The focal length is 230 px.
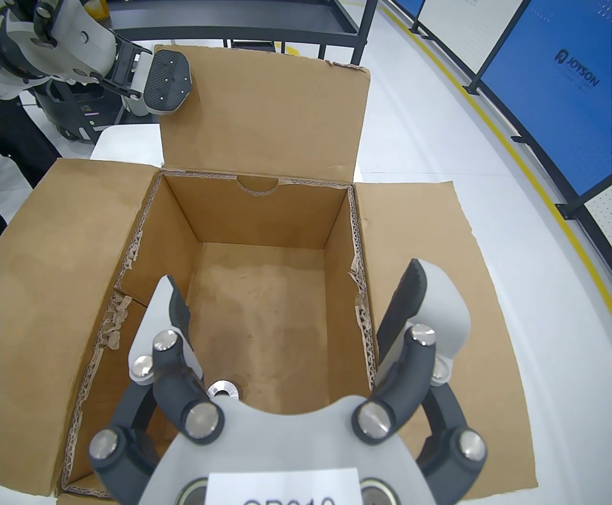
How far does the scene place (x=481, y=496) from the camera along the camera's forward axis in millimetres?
150

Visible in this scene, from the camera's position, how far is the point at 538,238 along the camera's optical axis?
1.34 metres

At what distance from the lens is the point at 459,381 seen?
0.610 feet

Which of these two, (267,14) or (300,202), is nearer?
(300,202)

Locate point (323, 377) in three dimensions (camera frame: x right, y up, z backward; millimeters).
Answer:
(35, -167, -318)

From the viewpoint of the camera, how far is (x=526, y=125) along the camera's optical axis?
1660 millimetres

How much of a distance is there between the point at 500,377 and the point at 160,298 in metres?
0.26

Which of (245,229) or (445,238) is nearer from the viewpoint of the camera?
(445,238)

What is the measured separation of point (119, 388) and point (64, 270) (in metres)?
0.12

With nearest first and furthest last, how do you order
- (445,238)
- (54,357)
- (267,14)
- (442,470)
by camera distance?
1. (442,470)
2. (54,357)
3. (445,238)
4. (267,14)

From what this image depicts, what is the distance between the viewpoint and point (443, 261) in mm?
233

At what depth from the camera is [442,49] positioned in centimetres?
230.9

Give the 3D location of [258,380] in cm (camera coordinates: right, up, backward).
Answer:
(-5.3, -16.7, -31.0)

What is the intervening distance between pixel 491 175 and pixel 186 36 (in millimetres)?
1931

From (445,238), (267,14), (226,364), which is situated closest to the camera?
(445,238)

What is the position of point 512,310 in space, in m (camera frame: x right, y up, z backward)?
(1.079, -0.273, -1.105)

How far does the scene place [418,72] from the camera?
207.5 centimetres

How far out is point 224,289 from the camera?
359mm

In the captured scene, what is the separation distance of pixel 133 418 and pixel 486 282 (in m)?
0.28

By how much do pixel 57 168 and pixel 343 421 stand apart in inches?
14.55

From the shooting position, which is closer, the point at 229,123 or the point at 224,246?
the point at 229,123

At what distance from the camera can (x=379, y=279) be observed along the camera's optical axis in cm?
22.9

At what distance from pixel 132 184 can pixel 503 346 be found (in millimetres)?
398
